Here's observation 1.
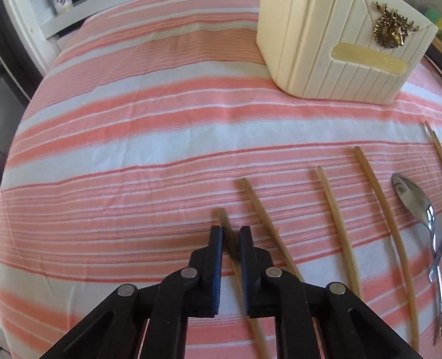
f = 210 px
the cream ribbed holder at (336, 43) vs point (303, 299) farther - the cream ribbed holder at (336, 43)
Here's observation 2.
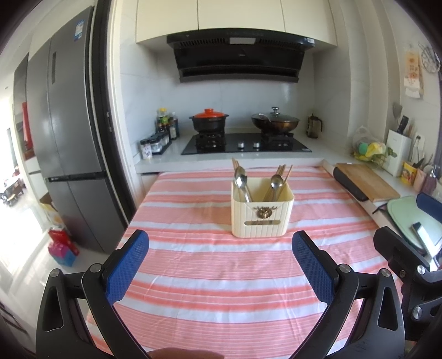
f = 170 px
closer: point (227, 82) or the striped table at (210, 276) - the striped table at (210, 276)
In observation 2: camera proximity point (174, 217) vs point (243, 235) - point (243, 235)
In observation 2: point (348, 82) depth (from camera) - 66 centimeters
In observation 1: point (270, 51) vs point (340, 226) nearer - point (340, 226)
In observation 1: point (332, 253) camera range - 11 centimeters
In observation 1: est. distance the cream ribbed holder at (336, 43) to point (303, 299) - 16 centimeters
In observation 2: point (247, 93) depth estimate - 117 centimeters
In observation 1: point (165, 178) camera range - 14 centimeters
